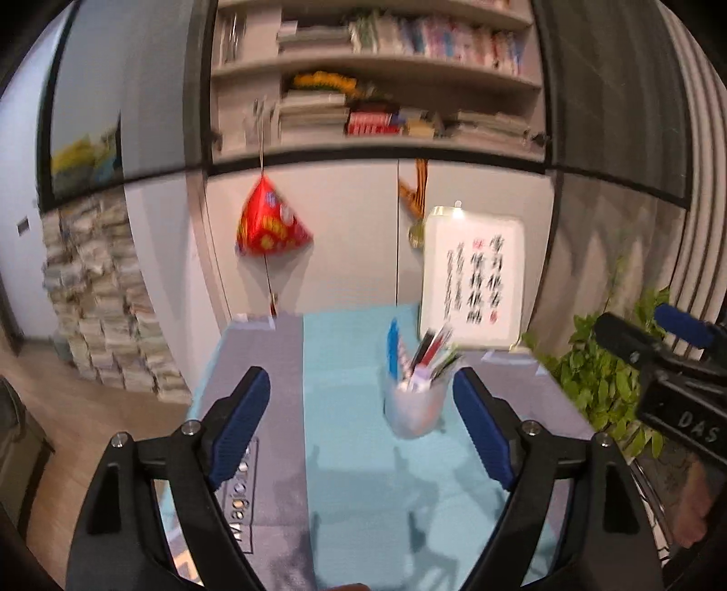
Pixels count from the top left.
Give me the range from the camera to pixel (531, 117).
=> roughly 68.2 centimetres
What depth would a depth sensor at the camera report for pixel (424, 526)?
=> roughly 20.7 centimetres
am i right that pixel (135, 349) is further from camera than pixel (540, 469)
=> yes
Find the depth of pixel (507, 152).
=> roughly 68.2 centimetres
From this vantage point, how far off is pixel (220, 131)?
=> roughly 63.5 centimetres
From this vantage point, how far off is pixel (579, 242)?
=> roughly 72.1 centimetres
